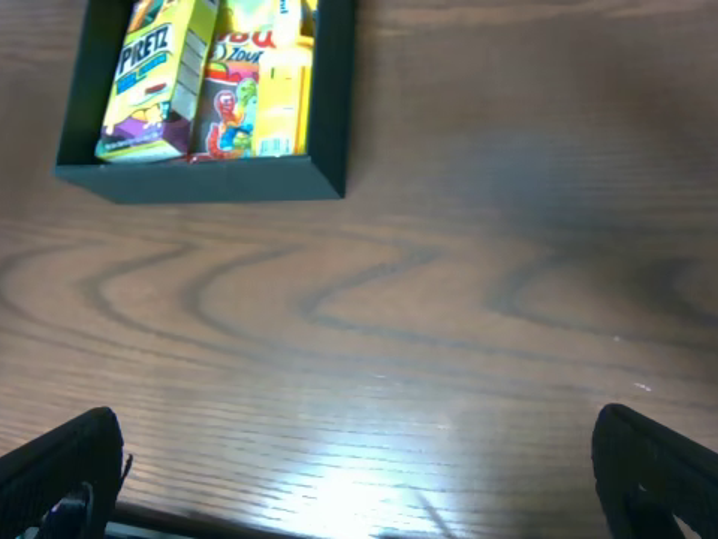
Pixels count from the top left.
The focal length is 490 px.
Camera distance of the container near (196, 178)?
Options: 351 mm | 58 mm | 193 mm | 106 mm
351 mm
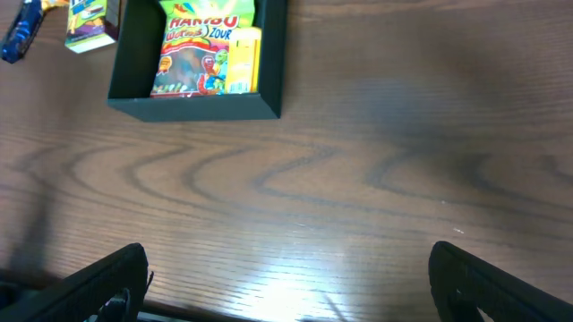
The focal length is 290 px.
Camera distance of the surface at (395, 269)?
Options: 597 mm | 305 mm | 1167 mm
305 mm
